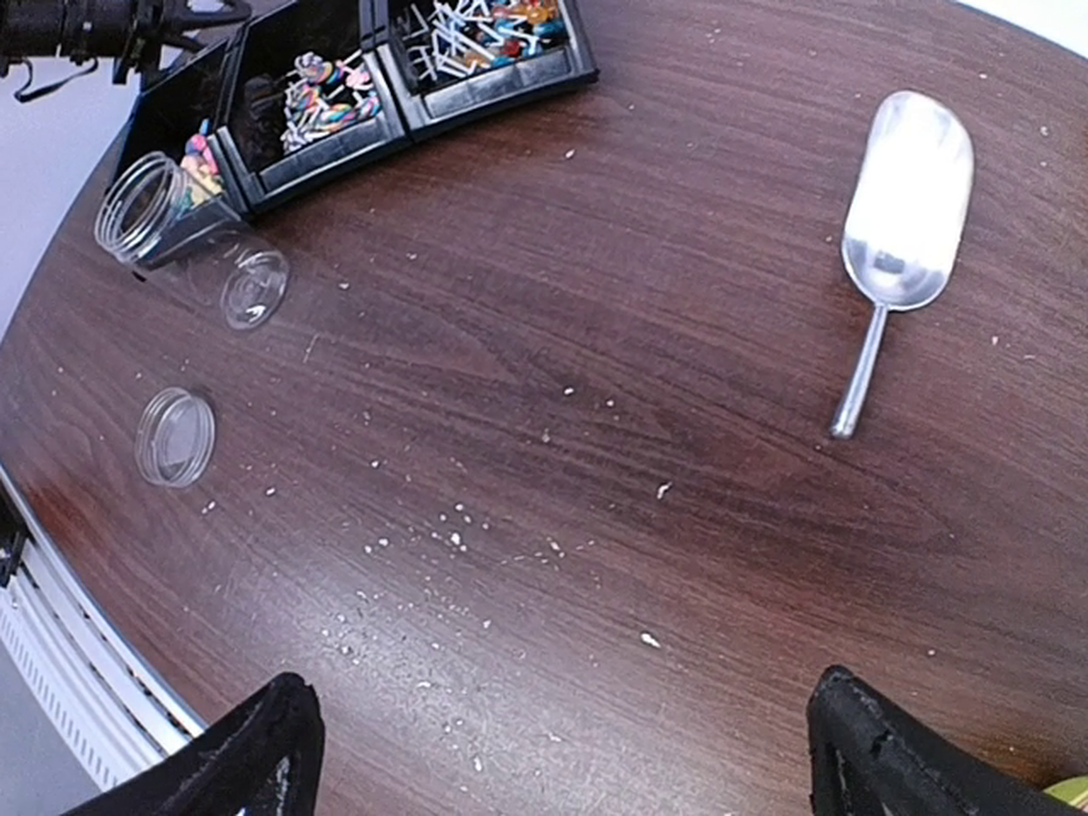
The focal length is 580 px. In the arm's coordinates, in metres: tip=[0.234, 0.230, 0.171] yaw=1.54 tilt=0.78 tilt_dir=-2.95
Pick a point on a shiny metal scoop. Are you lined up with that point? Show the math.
Shiny metal scoop: pixel (908, 208)
Going straight down, the gripper lands at: (637, 643)
Offset right in the image ≈ 0.147 m
Offset up in the image ≈ 0.181 m
Image right, in the arm's axes = (cos(yaw), sin(yaw)) = (cos(1.54), sin(1.54)) = (0.031, 1.000)
Image up, in the arm's axes = (-sin(yaw), cos(yaw)) = (-1.000, 0.031)
Move = offset right × image right + offset up × image up = 0.147 × (0.031, 1.000) + 0.181 × (-1.000, 0.031) = (-0.176, 0.153) m
New position = tip + move = (0.234, 0.230) + (-0.176, 0.153) = (0.058, 0.383) m
Distance to move = √((-0.176)² + 0.153²) = 0.233 m
Lined up (within 0.02 m)? 0.233 ≥ 0.02, so no
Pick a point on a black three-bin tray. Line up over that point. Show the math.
Black three-bin tray: pixel (228, 89)
Going straight down, the gripper lands at: (637, 643)
Offset right in the image ≈ -0.246 m
Offset up in the image ≈ 0.338 m
Image right, in the arm's axes = (cos(yaw), sin(yaw)) = (cos(1.54), sin(1.54)) = (0.031, 1.000)
Image up, in the arm's axes = (-sin(yaw), cos(yaw)) = (-1.000, 0.031)
Move = offset right × image right + offset up × image up = -0.246 × (0.031, 1.000) + 0.338 × (-1.000, 0.031) = (-0.346, -0.236) m
New position = tip + move = (0.234, 0.230) + (-0.346, -0.236) = (-0.112, -0.006) m
Distance to move = √((-0.346)² + (-0.236)²) = 0.419 m
Lined up before moving (within 0.02 m)? 0.419 ≥ 0.02, so no
